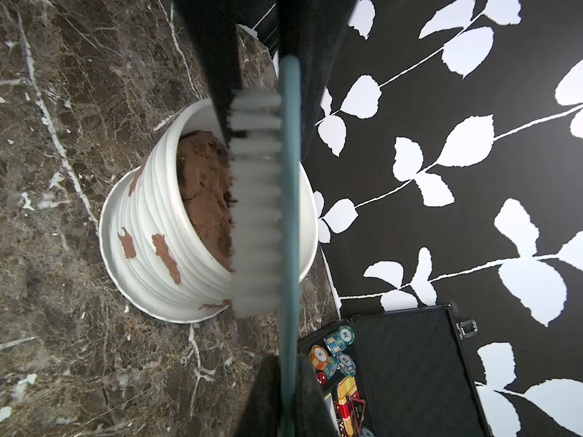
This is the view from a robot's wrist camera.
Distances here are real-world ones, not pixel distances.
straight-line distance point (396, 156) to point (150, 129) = 49.5 centimeters
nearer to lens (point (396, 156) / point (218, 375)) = point (218, 375)
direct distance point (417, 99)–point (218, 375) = 61.5 centimeters
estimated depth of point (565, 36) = 41.3 centimeters
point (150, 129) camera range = 37.2 centimeters
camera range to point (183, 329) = 32.0 centimeters
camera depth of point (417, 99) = 54.2 centimeters
